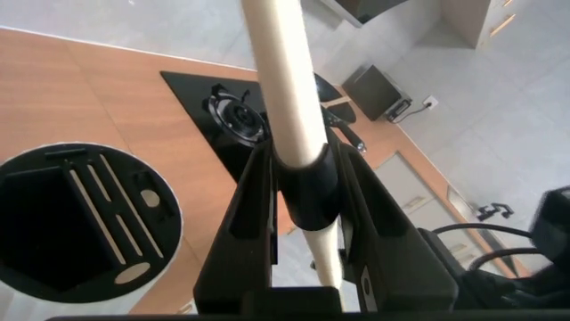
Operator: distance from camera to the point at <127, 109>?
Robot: The point at <127, 109> appears at a camera distance of 53.0 centimetres.
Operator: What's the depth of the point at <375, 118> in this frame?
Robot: The camera is separated from the point at <375, 118> by 166.2 centimetres.
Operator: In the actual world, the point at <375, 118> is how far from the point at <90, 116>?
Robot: The vector from the point at <375, 118> to the point at <90, 116> has a length of 147.3 centimetres.
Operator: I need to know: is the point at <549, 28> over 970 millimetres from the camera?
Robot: Yes
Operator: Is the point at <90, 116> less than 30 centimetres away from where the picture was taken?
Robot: No
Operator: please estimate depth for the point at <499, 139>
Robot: From where the picture was taken, the point at <499, 139> is about 165.0 centimetres away.
